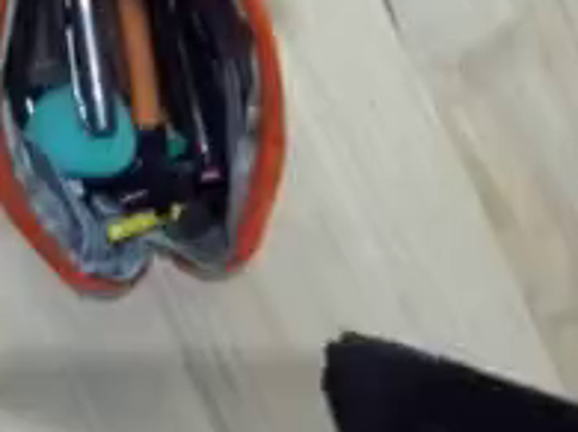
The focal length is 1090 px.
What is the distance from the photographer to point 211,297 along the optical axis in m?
0.438

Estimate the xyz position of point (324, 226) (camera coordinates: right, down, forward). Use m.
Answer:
(0.013, 0.004, 0.449)

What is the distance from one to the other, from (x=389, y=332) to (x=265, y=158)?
125mm

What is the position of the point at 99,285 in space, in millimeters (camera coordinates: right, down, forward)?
(-66, 24, 373)

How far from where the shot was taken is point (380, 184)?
455 mm

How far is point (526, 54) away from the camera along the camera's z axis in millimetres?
470

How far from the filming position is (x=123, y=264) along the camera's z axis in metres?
0.388

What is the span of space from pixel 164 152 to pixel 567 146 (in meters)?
0.169

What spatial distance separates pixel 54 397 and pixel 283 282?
10.3 cm

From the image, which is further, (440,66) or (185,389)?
(440,66)

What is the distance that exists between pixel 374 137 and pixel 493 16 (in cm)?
6.9

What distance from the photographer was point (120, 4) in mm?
402

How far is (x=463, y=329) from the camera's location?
0.459m

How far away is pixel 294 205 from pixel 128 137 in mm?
79

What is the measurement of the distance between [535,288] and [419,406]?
310 mm

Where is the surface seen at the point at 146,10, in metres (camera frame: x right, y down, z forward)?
(-0.053, -0.077, 0.406)

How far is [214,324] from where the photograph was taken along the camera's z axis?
0.437 meters

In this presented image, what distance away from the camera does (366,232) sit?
17.81 inches

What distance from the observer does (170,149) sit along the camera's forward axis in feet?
1.341
